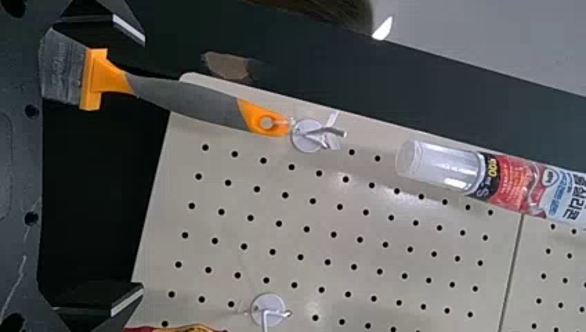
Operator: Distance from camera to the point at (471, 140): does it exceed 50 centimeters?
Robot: no
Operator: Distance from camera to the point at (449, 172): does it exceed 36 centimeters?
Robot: no
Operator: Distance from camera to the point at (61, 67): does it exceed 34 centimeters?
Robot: no
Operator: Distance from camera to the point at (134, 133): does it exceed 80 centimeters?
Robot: no
